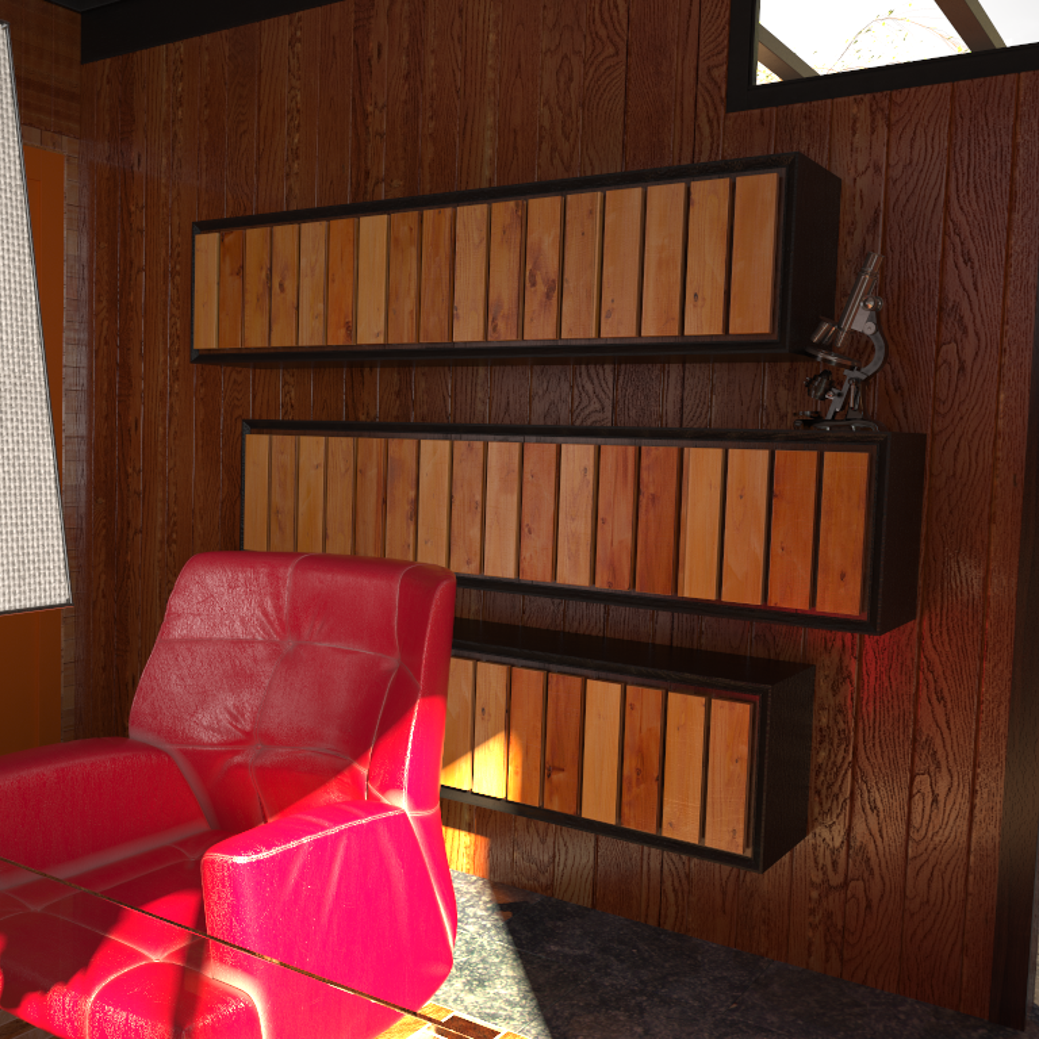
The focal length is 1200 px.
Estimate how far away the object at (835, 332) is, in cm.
240.1
